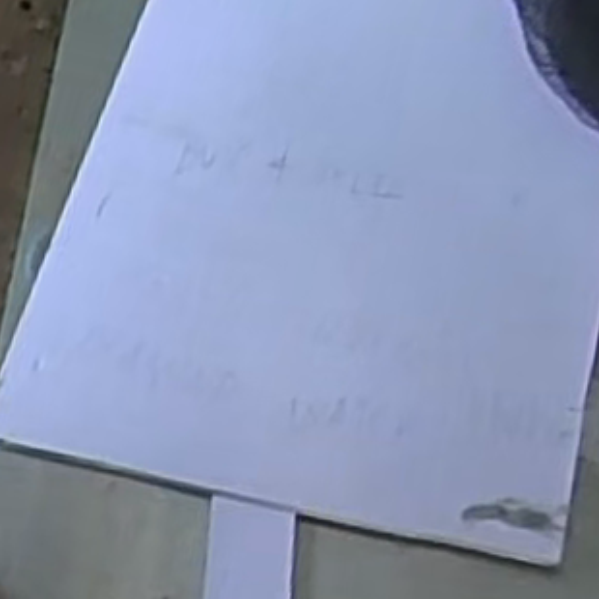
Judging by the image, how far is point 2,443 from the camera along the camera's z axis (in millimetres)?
484

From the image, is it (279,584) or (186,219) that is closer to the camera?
(279,584)

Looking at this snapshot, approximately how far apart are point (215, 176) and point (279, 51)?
0.06 metres

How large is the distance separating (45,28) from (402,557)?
1.17 meters

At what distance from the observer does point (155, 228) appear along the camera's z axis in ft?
1.67

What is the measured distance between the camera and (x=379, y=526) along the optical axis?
0.46 meters

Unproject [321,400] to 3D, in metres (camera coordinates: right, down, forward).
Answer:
(0.008, 0.035, 0.478)

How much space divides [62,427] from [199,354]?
0.05 metres

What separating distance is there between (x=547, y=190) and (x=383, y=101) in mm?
71

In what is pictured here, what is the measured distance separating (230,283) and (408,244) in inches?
2.60

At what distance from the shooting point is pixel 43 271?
0.50 m

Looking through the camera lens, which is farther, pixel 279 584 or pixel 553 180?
pixel 553 180

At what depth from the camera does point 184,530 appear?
0.47 m

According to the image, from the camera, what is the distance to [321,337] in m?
0.49

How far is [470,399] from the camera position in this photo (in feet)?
1.55

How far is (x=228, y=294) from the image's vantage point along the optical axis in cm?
49.7

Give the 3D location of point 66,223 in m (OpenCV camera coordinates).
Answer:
(-0.087, -0.029, 0.513)

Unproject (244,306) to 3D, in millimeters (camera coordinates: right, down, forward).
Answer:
(-20, 2, 495)

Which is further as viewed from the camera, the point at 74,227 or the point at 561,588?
the point at 74,227

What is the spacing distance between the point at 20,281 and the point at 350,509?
148 millimetres

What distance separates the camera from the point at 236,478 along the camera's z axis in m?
0.47
